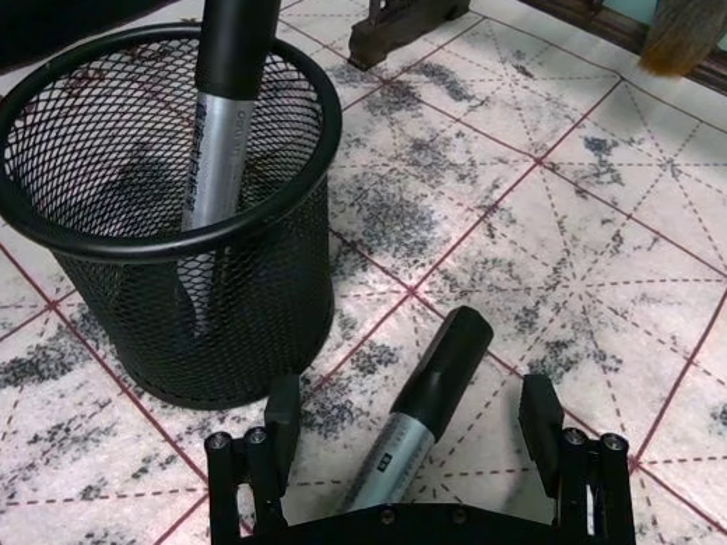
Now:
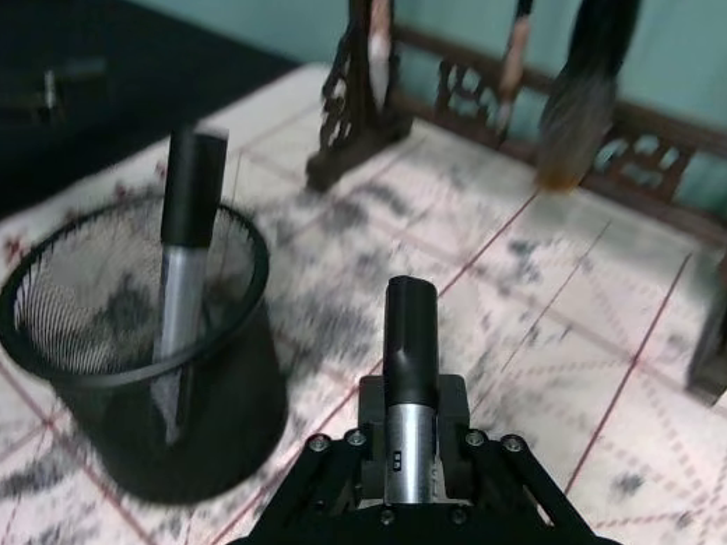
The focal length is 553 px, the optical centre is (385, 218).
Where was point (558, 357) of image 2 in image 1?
[646, 269]
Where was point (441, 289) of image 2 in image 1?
[508, 185]
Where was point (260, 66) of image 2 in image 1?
out of view
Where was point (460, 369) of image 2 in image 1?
[533, 275]
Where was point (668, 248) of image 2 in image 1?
out of view
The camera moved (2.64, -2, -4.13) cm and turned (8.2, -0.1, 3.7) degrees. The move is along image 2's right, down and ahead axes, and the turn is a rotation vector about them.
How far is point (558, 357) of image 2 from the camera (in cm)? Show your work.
Match in image 1: (646, 269)
Lens distortion: small
With the camera's turn undone = (646, 269) rotated by (-8.2, 0.1, -3.7) degrees = (658, 333)
Shift in x = 658 - 558 = 100 px
Pixels from centre = 658 - 385 = 273 px
Depth = (focal length * move right - pixels from centre * move ahead) / shift = (553 * 2.64 - 273 * (-4.13)) / 100 = (1459.92 - (-1127.49)) / 100 = 2587.41 / 100 = 25.9 cm
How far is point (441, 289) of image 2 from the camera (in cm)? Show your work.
Match in image 1: (508, 185)
Lens distortion: small
With the camera's turn undone = (508, 185) rotated by (-8.2, 0.1, -3.7) degrees = (509, 256)
Shift in x = 509 - 441 = 68 px
Pixels from centre = 509 - 385 = 124 px
Depth = (focal length * move right - pixels from centre * move ahead) / shift = (553 * 2.64 - 124 * (-4.13)) / 68 = (1459.92 - (-512.12)) / 68 = 1972.04 / 68 = 29.0 cm
